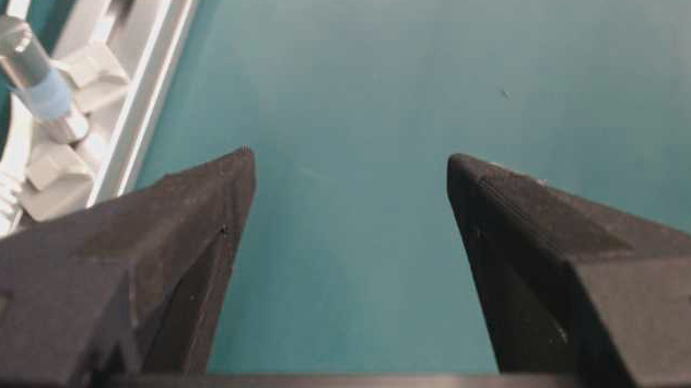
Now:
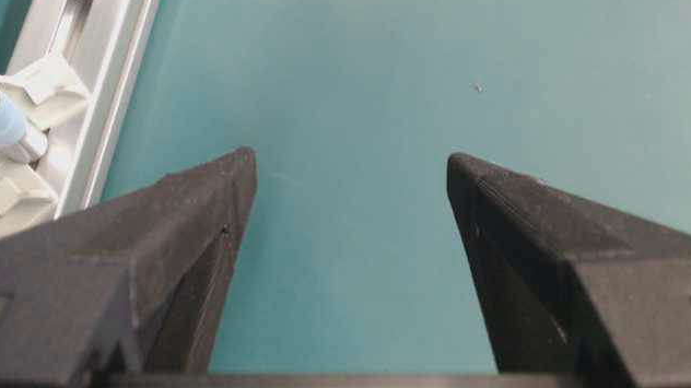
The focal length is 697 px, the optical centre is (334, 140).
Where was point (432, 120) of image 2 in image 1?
[457, 124]
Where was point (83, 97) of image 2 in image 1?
[125, 82]
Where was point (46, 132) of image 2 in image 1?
[87, 115]
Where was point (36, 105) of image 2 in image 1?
[79, 88]
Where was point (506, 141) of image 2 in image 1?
[530, 145]
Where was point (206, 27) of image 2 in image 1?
[240, 31]
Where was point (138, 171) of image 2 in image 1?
[170, 163]
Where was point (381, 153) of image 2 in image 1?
[407, 153]
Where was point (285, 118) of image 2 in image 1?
[315, 118]
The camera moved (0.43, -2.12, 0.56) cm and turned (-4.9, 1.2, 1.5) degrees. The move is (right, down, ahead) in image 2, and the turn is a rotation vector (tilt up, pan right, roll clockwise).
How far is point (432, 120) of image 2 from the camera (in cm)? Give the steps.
In image 1: (457, 124)
Lens distortion: small
With the camera's turn undone = (457, 124) rotated by (4.9, -1.2, -1.5) degrees = (441, 61)
Disparity in y = 61 - 120 = -59 px
Pixels from centre = 61 - 140 = -79 px
Depth = (focal length * move down - pixels from centre * move ahead) / disparity = (697 * (-2.12) - (-79) * 0.56) / (-59) = (-1477.64 - (-44.24)) / (-59) = -1433.4 / (-59) = 24.3 cm
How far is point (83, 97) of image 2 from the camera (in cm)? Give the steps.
In image 1: (125, 82)
Lens distortion: small
With the camera's turn undone = (125, 82) rotated by (4.9, -1.2, -1.5) degrees = (104, 27)
Disparity in y = 27 - 97 = -70 px
Pixels from centre = 27 - 140 = -113 px
Depth = (focal length * move down - pixels from centre * move ahead) / disparity = (697 * (-2.12) - (-113) * 0.56) / (-70) = (-1477.64 - (-63.28)) / (-70) = -1414.36 / (-70) = 20.2 cm
